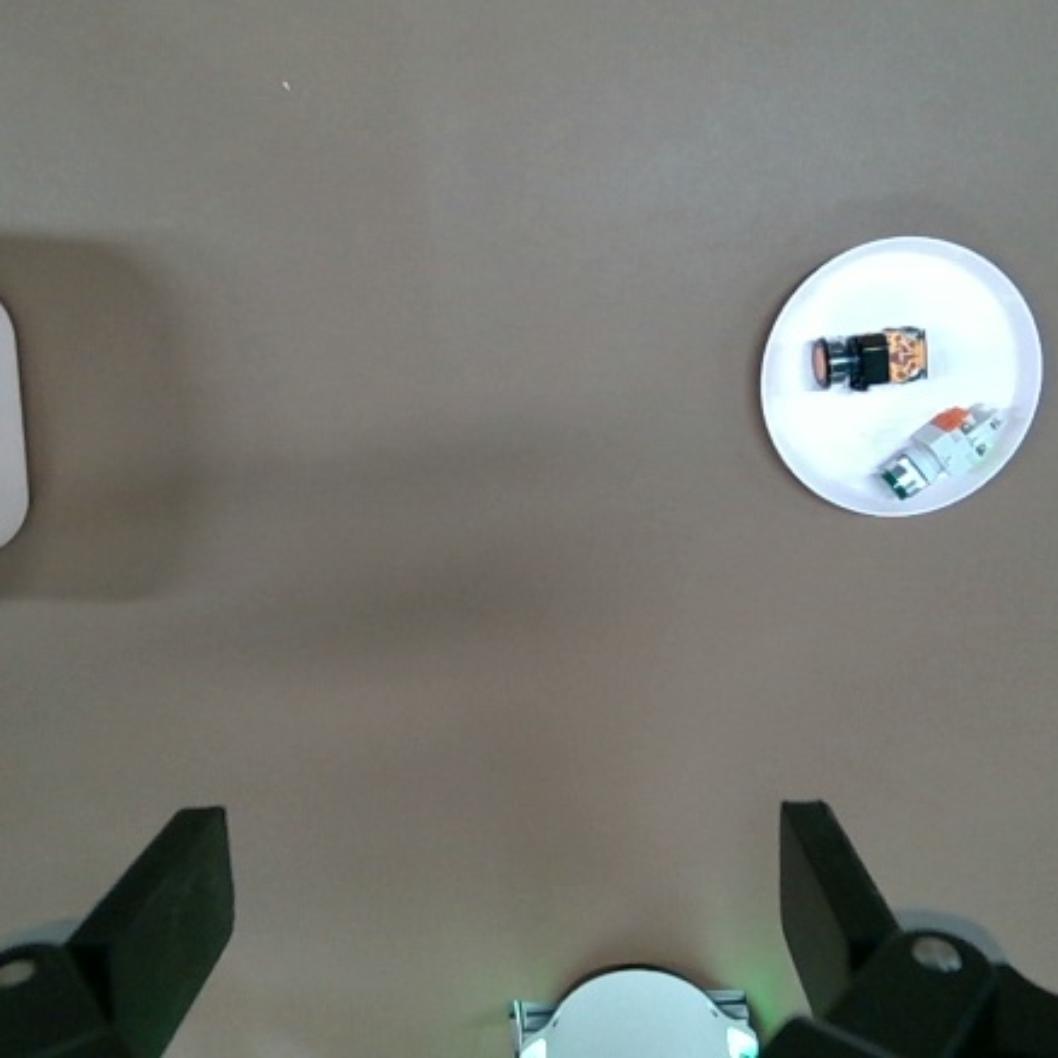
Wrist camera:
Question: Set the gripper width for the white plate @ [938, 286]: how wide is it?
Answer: 0.184 metres.

